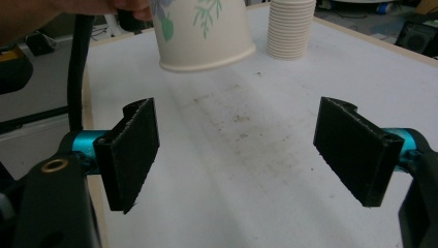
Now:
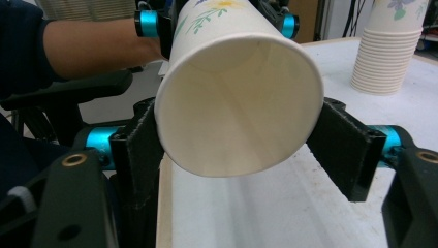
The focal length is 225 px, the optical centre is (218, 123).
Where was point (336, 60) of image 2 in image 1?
[253, 28]
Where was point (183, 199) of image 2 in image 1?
hidden
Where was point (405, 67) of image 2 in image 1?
[307, 33]
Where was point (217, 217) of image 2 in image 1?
[151, 204]
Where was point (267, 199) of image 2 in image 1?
[197, 177]
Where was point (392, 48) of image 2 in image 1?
[295, 16]
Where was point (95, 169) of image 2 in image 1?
on the gripper
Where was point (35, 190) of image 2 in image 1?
on the gripper
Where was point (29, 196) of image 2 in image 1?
on the gripper
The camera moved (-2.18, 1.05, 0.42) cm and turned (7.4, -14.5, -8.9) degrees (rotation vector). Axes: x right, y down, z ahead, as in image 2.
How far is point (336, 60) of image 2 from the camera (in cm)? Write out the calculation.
In image 1: (253, 28)
Lens distortion: small
Without the rotation = (253, 28) rotated by (-7.4, 14.5, 8.9) degrees = (325, 66)
Parallax in x = 325 − 336 = -11 px
Pixels from centre = 325 − 218 = 107 px
Depth = (focal length × move right − pixels from centre × move ahead) / parallax = (225 × (-2.18) − 107 × 0.42) / (-11) = (-490.5 − 44.94) / (-11) = -535.44 / (-11) = 48.7 cm
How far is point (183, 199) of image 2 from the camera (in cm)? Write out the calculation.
In image 1: hidden, so can't triangulate
Depth ≈ 22.5 cm
